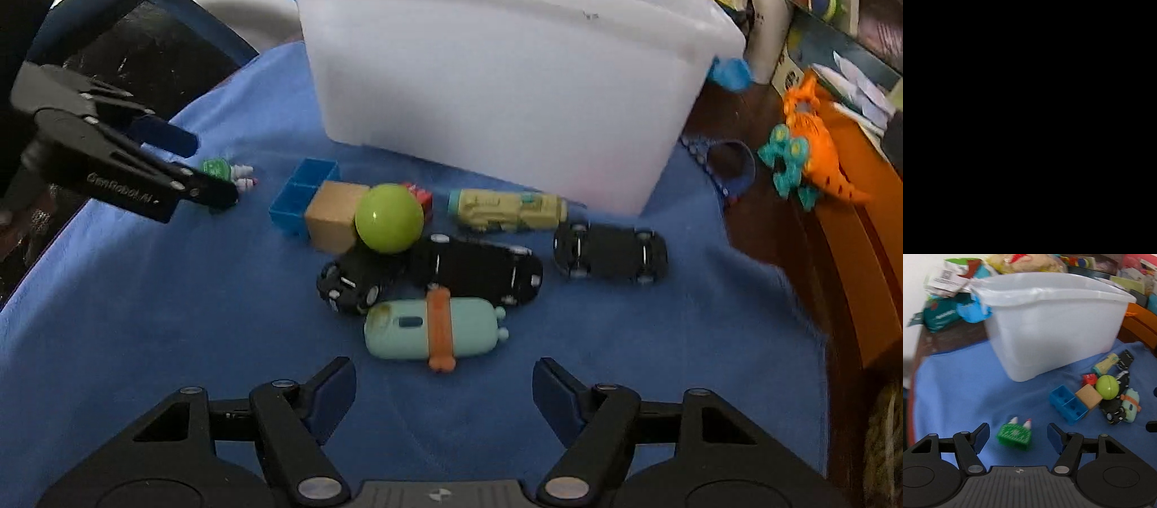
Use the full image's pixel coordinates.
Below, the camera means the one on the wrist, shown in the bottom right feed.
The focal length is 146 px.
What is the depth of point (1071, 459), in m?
0.066
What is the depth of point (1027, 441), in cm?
14.7
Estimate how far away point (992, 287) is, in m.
0.221
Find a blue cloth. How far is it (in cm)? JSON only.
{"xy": [959, 390], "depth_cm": 22.1}
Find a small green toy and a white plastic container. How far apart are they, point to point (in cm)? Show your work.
Small green toy: at (1014, 434), depth ≈ 15.2 cm
White plastic container: at (1049, 328), depth ≈ 16.1 cm
Offset in the image plane ≈ 13.0 cm
Depth offset = 16.1 − 15.2 = 0.9 cm
Straight-line distance = √(offset in the image plane² + depth offset²) = √(13.0² + 0.9²) = 13.0 cm
